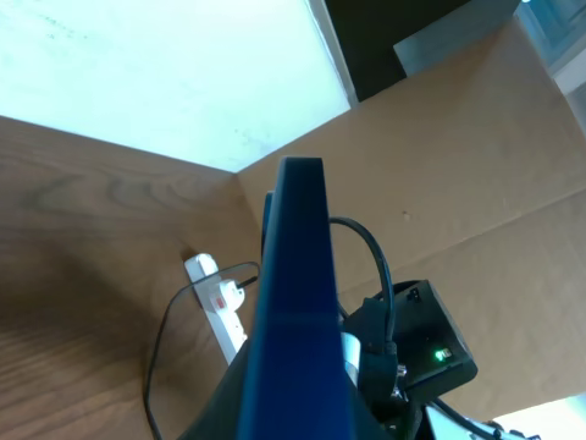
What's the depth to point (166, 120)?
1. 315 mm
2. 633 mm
2.

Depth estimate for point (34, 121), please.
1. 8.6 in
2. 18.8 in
2.

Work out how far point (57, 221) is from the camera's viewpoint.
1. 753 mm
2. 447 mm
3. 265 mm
2.

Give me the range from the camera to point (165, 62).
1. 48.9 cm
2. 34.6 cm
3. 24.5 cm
1.

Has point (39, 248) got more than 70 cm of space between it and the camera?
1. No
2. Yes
1.

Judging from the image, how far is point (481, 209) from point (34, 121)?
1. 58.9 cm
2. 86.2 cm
2.

